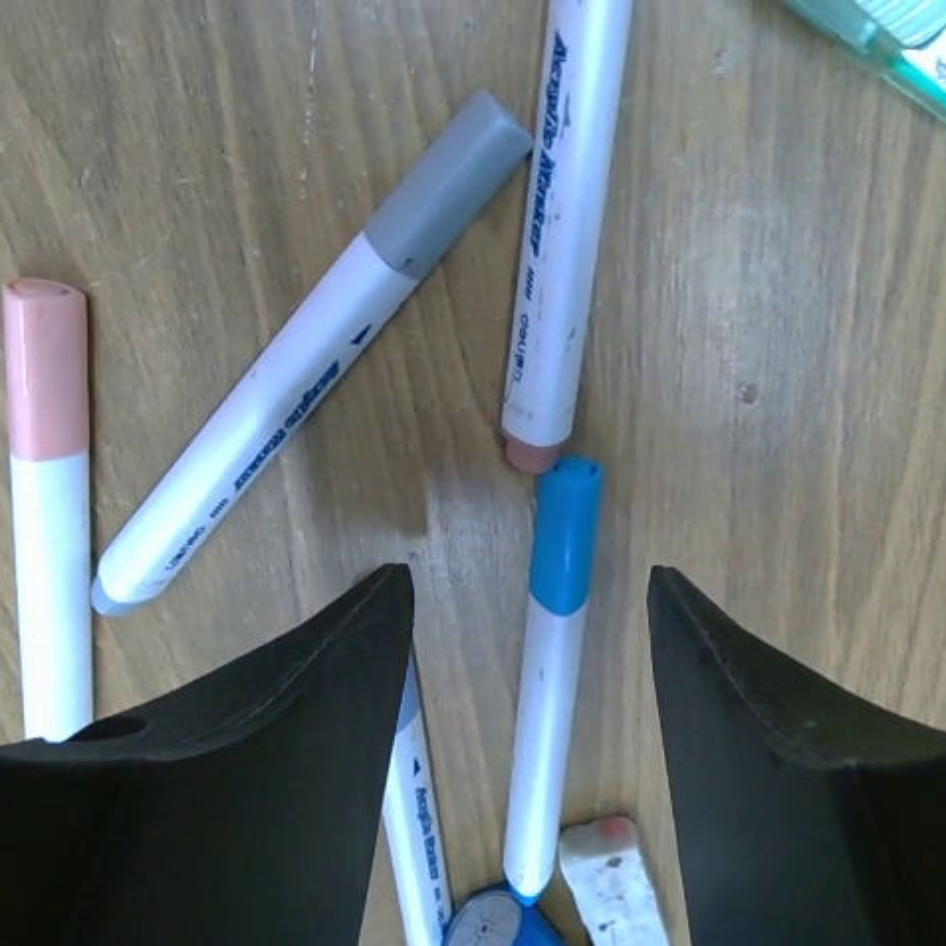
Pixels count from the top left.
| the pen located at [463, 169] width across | 0.012 m |
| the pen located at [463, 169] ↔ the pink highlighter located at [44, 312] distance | 0.075 m |
